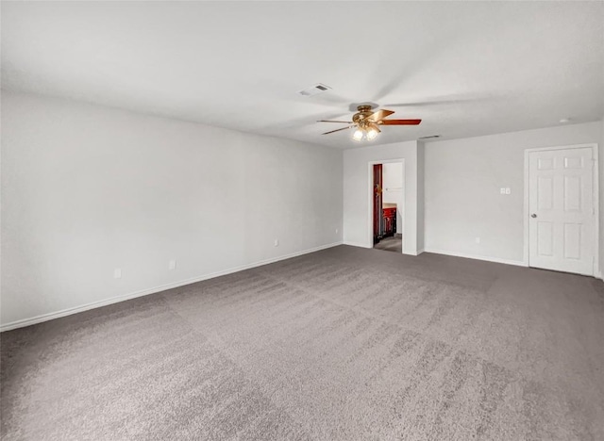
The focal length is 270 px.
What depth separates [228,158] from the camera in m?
4.61

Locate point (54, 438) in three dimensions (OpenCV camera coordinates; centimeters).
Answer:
(-142, 126, 155)

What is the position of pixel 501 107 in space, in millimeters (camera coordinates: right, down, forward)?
(2563, -1448, 3473)

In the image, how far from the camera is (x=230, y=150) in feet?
15.2

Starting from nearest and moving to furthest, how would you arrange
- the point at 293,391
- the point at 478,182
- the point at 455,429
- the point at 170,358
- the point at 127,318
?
the point at 455,429 < the point at 293,391 < the point at 170,358 < the point at 127,318 < the point at 478,182

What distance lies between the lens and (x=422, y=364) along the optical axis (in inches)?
85.4

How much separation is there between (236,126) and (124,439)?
3.98 metres

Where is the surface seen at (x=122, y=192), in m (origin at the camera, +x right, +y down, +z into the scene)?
(-2.34, -0.36, 3.52)

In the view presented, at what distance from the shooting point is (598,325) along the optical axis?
2738 mm

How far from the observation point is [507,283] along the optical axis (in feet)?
13.3

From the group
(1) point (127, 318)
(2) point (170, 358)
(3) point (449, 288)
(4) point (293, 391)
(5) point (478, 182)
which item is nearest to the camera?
(4) point (293, 391)

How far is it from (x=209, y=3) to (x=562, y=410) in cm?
327

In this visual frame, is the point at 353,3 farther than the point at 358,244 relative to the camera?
No

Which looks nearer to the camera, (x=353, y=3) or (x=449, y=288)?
(x=353, y=3)

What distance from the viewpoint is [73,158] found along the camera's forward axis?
3.16m

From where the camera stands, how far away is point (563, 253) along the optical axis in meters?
4.55

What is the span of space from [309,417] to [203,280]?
124 inches

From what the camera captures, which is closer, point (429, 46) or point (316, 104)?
point (429, 46)

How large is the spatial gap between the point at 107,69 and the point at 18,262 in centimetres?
226

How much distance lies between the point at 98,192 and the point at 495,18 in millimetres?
4187

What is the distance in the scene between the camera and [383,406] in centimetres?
175

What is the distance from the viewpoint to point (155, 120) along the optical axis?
3.78 meters

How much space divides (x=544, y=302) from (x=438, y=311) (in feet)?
4.64
